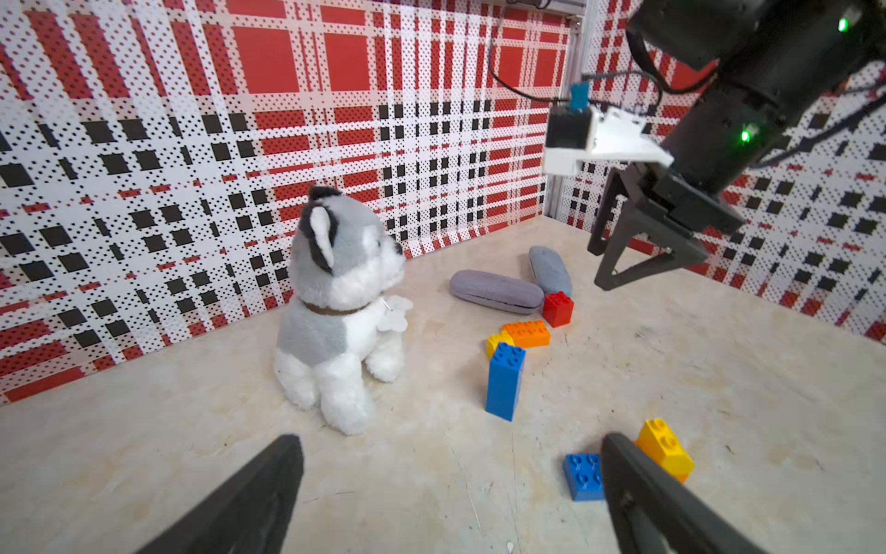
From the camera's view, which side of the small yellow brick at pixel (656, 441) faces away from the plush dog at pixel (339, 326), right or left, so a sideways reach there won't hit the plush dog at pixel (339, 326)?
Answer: Right.
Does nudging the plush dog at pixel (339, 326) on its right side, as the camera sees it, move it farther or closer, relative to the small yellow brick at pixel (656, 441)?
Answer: Farther.
